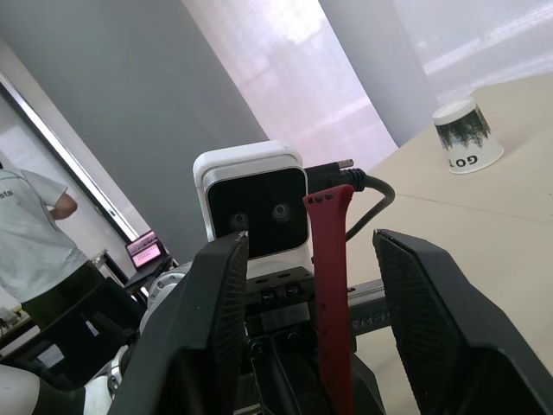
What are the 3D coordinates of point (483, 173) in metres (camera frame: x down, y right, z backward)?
(-0.045, 0.287, -0.464)

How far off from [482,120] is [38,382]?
59.2 centimetres

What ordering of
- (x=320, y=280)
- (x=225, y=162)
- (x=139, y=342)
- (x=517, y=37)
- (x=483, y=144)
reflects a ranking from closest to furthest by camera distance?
(x=139, y=342)
(x=320, y=280)
(x=225, y=162)
(x=483, y=144)
(x=517, y=37)

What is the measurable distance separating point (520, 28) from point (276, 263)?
87.1cm

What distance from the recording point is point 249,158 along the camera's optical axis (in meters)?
0.134

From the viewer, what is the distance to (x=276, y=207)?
0.143m

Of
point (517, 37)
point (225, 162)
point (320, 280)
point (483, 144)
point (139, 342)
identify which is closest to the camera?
point (139, 342)

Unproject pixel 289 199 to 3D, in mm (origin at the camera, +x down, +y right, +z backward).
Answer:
(-3, 6, -143)

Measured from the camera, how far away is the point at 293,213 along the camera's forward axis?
0.147m

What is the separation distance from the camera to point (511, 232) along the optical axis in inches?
13.30

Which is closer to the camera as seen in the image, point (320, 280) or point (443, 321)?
point (443, 321)

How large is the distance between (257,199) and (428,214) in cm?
38.0

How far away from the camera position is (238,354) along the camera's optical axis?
7.9cm

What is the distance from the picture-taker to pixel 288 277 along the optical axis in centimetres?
14.9

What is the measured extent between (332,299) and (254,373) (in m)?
0.052

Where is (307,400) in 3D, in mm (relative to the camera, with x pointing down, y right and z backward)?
(52, 8, -90)

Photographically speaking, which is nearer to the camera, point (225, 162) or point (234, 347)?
point (234, 347)

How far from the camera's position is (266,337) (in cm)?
12.6

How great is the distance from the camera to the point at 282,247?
0.501ft

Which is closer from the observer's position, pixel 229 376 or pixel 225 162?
pixel 229 376

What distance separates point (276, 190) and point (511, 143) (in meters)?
0.495

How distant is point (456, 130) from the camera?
0.477 meters

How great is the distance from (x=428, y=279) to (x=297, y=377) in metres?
0.054
